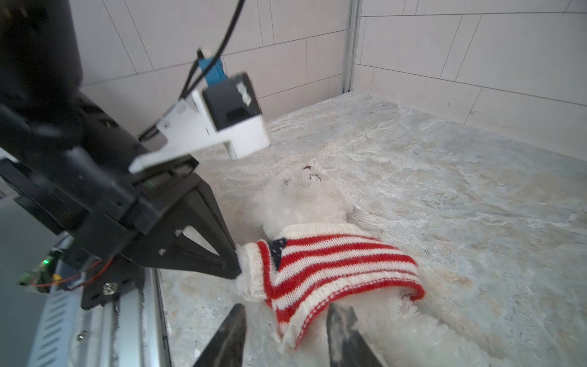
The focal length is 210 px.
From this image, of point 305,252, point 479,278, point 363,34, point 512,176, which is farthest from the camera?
point 363,34

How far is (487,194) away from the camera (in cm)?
33.8

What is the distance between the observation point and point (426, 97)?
0.58 m

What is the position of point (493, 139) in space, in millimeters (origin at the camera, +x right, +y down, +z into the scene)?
(455, -117, 446)

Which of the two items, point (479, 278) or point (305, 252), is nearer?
point (305, 252)

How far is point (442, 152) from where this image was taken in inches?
16.98

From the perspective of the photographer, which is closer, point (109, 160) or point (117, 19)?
point (109, 160)

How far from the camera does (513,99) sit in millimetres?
443

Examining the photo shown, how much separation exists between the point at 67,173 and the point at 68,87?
0.152 ft

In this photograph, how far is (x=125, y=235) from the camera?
121 mm

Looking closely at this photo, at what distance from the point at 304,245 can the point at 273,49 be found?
621mm

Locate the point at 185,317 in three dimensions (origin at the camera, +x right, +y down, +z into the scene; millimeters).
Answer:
(-117, 135, 249)

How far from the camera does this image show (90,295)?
0.877 ft

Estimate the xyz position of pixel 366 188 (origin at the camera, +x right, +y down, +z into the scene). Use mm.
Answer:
(152, -15, 377)

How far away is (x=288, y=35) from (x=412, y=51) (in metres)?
0.35

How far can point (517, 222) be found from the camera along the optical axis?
296 mm

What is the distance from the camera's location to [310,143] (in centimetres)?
50.9

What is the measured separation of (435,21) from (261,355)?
74.1 cm

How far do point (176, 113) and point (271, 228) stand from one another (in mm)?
154

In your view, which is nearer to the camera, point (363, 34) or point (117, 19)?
point (117, 19)

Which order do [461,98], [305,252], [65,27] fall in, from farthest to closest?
[461,98] > [305,252] > [65,27]

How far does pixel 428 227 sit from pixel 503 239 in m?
0.09

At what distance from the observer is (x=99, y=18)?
1.379ft
